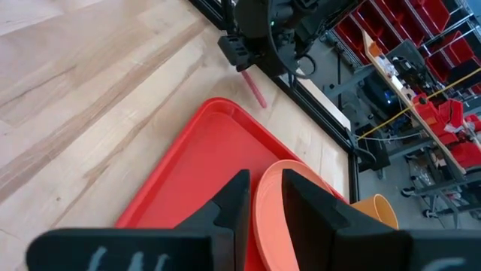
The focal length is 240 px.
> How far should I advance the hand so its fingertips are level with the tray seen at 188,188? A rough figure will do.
Close to 0.20 meters.
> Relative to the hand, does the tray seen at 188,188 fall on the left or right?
Left, that's it.
